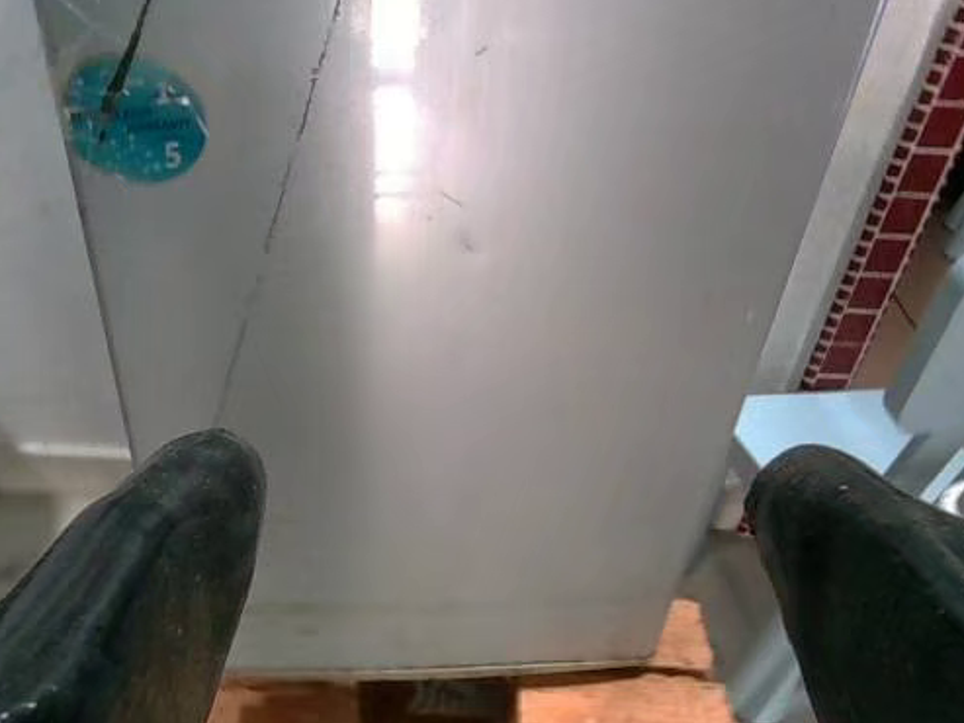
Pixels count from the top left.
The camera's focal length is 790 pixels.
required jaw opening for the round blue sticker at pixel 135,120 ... 7 centimetres
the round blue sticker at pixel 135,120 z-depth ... 41 centimetres
